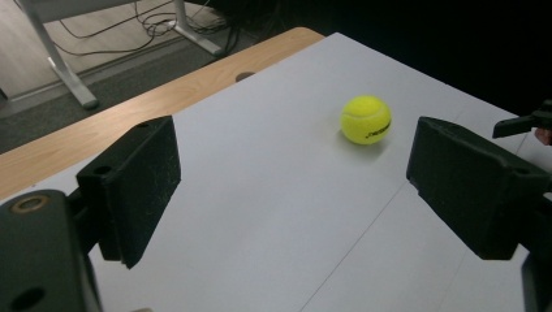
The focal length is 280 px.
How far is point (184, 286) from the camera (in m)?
0.256
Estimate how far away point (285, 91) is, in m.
0.468
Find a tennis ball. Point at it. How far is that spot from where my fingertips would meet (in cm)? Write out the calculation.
Where the fingertips would meet: at (288, 143), depth ≈ 10.8 cm
Tennis ball: at (366, 112), depth ≈ 35.6 cm
Forward = object depth − fingertip depth = 35.6 − 10.8 = 24.8 cm
Right of the fingertips ≈ 11.0 cm
Down from the fingertips ≈ -5.0 cm
Total distance = √(forward² + right² + down²) = √(24.8² + 11.0² + (-5.0)²) = 27.6 cm
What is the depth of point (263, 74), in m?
0.494
